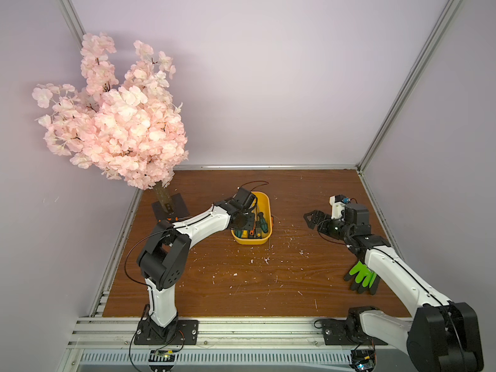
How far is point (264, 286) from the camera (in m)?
0.847
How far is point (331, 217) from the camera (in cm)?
76.3
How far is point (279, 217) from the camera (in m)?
1.034
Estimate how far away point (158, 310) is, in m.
0.591
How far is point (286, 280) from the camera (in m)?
0.858
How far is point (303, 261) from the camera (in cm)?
91.0
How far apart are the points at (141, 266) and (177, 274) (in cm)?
8.4
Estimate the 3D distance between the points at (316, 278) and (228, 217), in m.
0.464
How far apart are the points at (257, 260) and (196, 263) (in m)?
0.241
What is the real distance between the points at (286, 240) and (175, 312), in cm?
50.6
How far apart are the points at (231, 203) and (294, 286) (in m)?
0.401
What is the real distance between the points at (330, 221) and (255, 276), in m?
0.346
